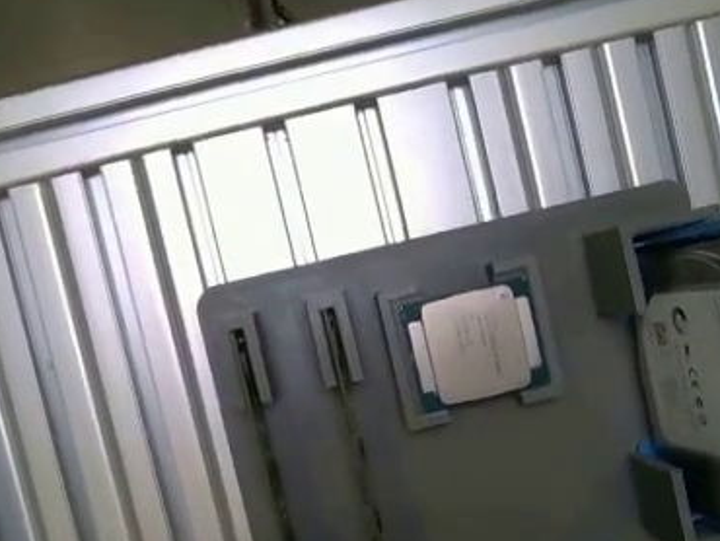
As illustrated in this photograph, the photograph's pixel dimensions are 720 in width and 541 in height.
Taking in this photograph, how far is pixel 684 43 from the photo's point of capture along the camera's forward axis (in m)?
0.344

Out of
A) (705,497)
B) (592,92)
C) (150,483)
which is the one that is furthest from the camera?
(592,92)

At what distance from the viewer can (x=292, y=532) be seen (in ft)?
1.014

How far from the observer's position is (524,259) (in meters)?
0.314

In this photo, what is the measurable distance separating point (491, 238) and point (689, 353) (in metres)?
0.089

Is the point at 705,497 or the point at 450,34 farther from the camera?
the point at 450,34

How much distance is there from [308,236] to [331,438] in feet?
0.281

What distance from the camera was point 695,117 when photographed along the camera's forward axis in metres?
0.342

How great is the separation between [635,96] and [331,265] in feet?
0.482

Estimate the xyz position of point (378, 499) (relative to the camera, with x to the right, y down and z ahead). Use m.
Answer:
(0.008, 0.095, 0.313)

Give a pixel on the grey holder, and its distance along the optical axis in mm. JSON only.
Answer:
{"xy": [497, 503], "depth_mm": 316}

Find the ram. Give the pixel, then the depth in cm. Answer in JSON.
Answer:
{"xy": [360, 466], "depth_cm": 31.3}

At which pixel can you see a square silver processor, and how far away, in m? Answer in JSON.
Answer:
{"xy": [475, 349], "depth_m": 0.307}

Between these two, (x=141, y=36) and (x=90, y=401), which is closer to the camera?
(x=90, y=401)

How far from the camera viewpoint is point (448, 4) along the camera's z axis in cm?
33.6

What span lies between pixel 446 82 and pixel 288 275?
0.106 m

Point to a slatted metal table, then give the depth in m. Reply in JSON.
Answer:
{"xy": [129, 386], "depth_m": 0.317}

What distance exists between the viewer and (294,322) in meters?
0.316

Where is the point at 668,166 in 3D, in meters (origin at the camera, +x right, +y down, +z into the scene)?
(0.132, -0.044, 0.345)

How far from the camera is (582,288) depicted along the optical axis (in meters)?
0.325

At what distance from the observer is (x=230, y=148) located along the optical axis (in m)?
0.327
